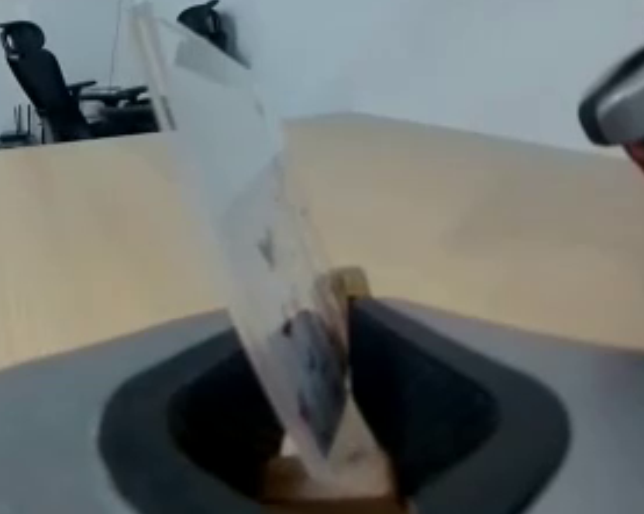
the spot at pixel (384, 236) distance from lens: 33.2 cm.
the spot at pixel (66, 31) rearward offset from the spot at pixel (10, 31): 57.2 cm.
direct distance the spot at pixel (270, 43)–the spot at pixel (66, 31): 164.3 cm.
